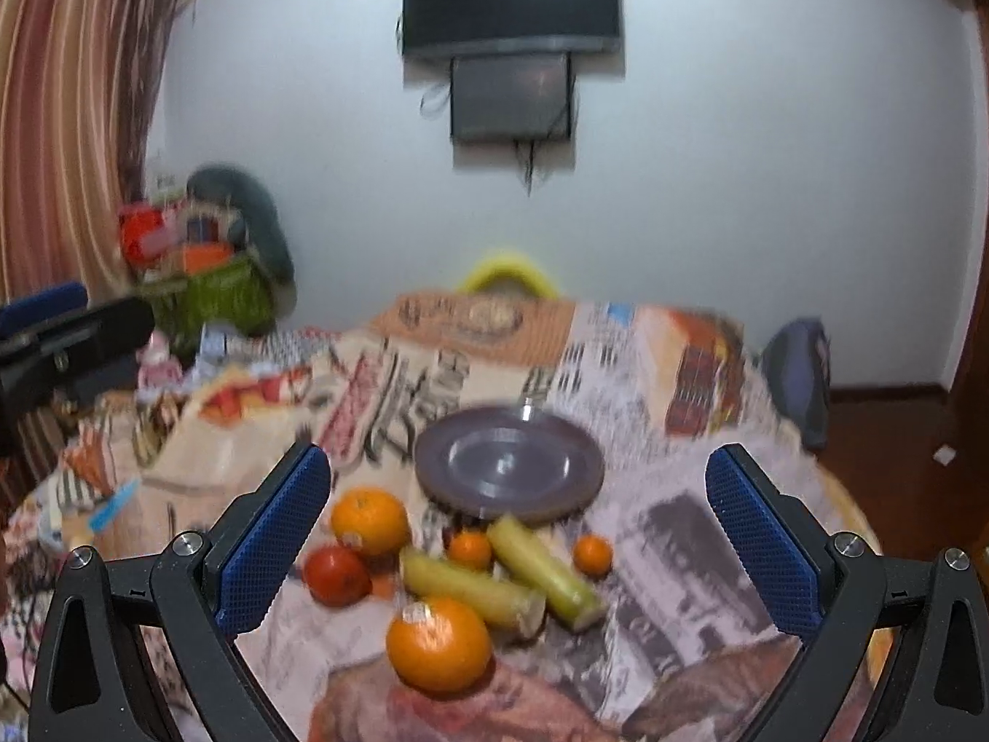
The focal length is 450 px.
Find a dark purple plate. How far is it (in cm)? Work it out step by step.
Position in the image: (490, 461)
Endpoints: (415, 464), (604, 464)
Apparent size = 604 - 415 = 189 px
Physical size ≈ 18.9 cm
Depth = focal length * physical size / apparent size = 450 * 18.9 / 189 = 45.0 cm
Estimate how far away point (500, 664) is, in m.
0.243
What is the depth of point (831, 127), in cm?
121.5
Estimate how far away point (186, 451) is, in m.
0.424
